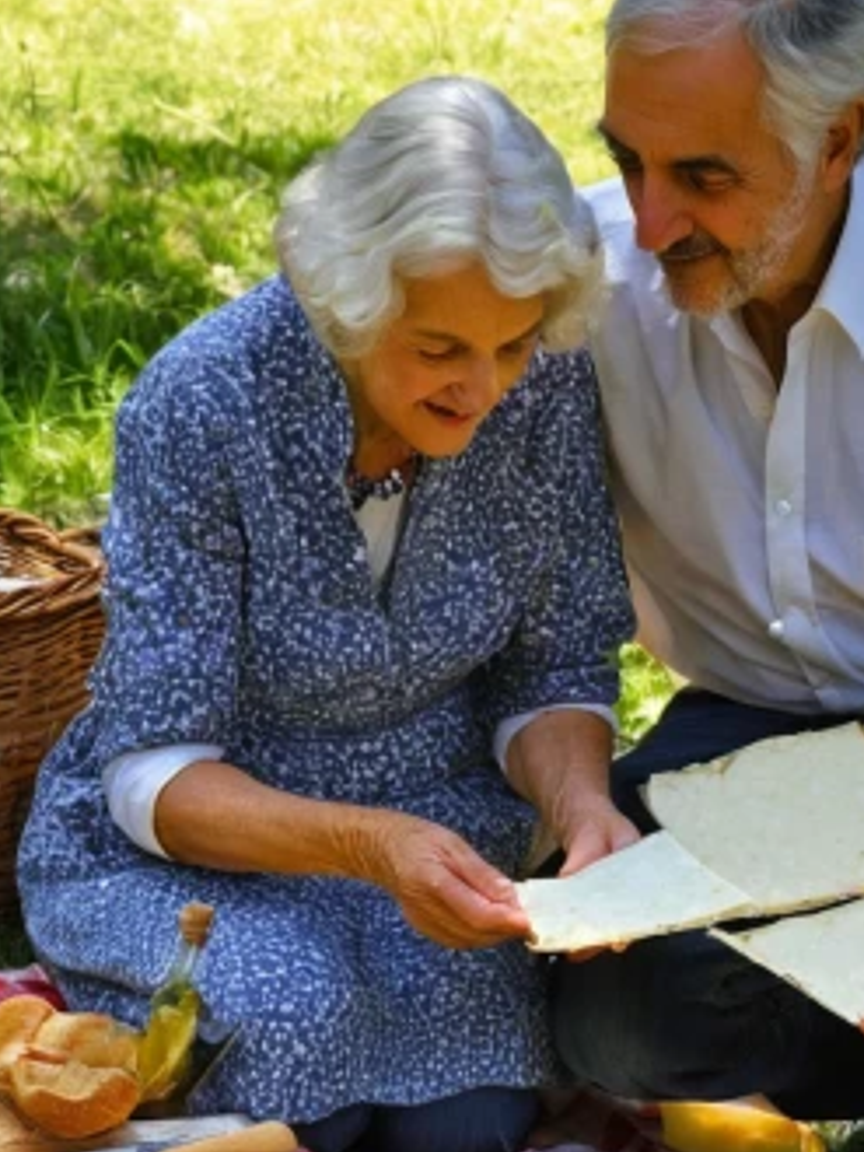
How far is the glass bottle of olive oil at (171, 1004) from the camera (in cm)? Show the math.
Opposite edges: (195, 902), (154, 1106)
Physical size ≈ 25.3 cm
Size in the image = √((195 - 154)² + (1106 - 902)²) = 208 px
Focal length ≈ 3140 px
Depth = focal length × physical size / size in the image = 3140 × 25.3 / 208 = 381.9 cm
